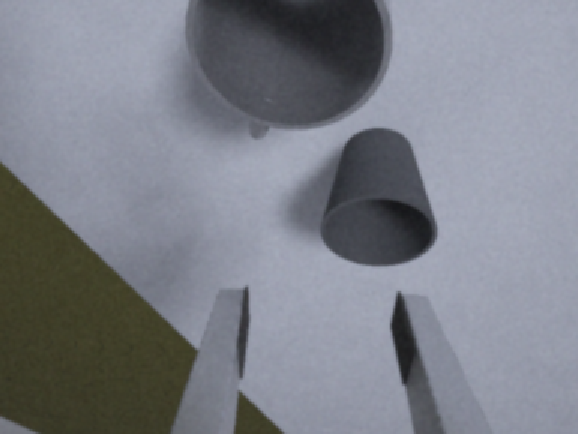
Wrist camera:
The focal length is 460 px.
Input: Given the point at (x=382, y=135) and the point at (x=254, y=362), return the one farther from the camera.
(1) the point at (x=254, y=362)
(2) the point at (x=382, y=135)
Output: (1)
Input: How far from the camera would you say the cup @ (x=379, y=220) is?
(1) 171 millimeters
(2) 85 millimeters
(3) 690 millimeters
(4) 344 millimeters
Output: (4)
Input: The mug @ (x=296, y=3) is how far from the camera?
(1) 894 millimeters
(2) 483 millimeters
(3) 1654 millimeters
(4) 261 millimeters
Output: (4)
